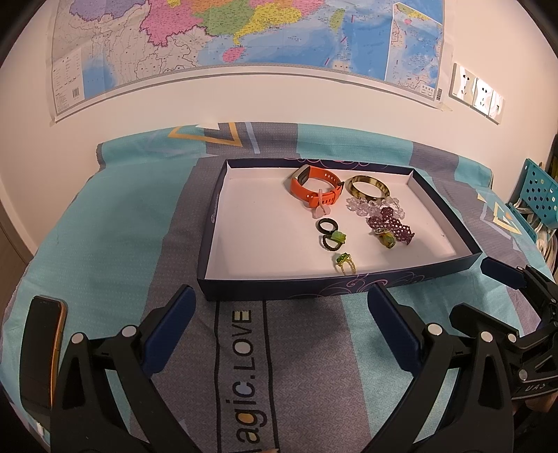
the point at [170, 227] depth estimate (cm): 21.2
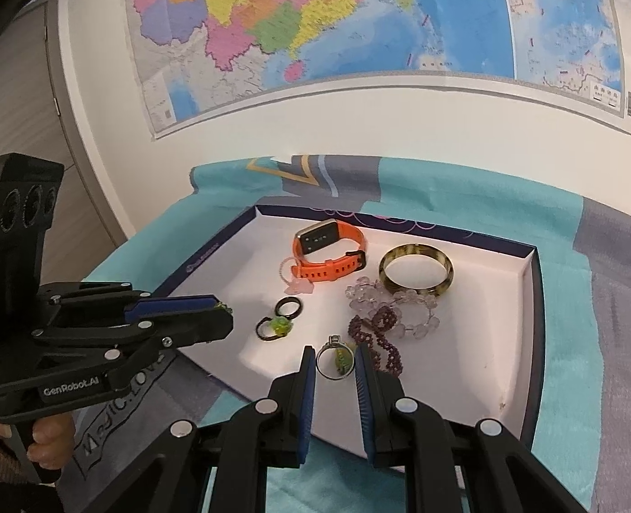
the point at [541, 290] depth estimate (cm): 13.8
